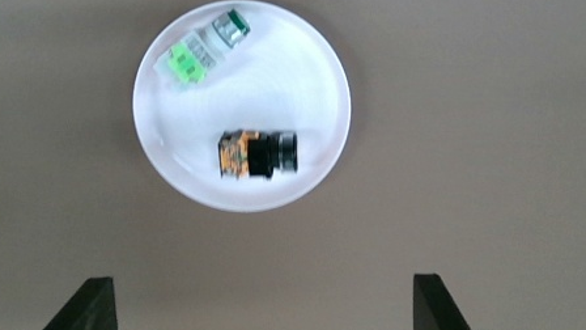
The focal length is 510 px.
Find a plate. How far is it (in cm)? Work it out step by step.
Location: (281, 81)
Edges: (132, 106), (351, 106)
Size in pixels = 351 - 132 = 219 px
Actual size: about 18.6 cm
Distance from the camera = focal length * actual size / size in pixels = 510 * 18.6 / 219 = 43.3 cm
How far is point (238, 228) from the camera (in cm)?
47.8
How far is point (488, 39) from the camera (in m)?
0.432
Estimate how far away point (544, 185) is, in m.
0.467
